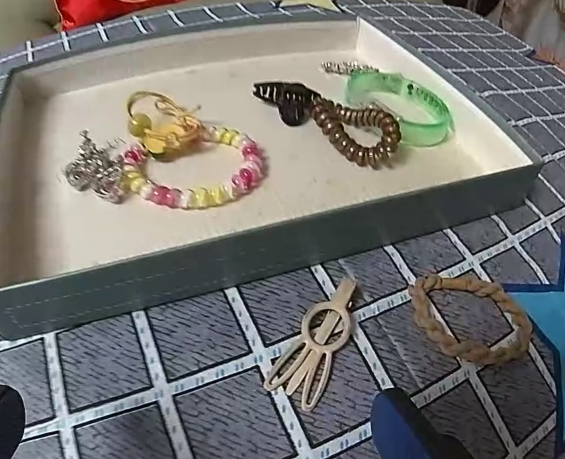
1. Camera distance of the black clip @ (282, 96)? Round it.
24 cm
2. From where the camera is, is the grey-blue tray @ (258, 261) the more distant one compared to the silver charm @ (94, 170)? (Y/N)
N
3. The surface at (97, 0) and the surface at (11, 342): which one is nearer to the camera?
the surface at (11, 342)
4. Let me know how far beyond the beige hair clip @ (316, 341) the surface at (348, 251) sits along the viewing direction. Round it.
3 cm
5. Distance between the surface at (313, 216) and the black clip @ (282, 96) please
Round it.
11 cm
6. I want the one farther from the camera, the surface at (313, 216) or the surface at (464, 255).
the surface at (464, 255)
